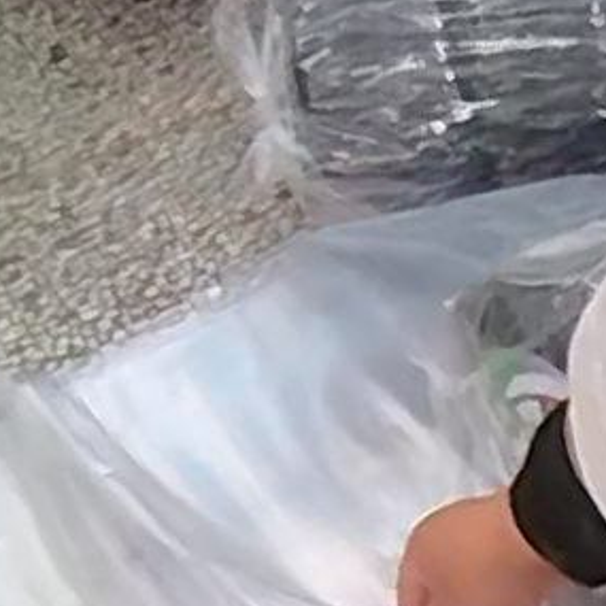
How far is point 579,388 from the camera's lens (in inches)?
15.87

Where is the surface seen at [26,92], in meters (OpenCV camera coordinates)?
(-0.226, -0.172, 1.084)

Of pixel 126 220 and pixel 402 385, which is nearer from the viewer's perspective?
pixel 402 385

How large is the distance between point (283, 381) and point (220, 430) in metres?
0.05

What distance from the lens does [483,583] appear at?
568mm

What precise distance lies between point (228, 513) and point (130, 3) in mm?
565

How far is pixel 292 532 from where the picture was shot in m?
0.74

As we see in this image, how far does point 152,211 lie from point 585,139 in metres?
0.33

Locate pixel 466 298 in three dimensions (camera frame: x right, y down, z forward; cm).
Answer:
(7.7, -0.2, 61.6)

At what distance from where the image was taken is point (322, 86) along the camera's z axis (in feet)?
2.54

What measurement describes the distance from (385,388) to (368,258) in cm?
16.1

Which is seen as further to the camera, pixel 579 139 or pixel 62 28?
pixel 62 28

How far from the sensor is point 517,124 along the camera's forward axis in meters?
0.79

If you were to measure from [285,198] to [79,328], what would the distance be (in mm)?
180

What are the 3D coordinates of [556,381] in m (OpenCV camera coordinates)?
(0.115, 0.036, 0.596)

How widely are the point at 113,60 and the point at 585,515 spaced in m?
0.72

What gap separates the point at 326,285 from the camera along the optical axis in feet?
2.89

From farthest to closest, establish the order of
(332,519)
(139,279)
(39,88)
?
(39,88), (139,279), (332,519)

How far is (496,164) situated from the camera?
0.80 m

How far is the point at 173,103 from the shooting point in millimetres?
1052

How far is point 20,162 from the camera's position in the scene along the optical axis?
100.5 cm

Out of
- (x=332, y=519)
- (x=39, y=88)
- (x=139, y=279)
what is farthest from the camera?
(x=39, y=88)
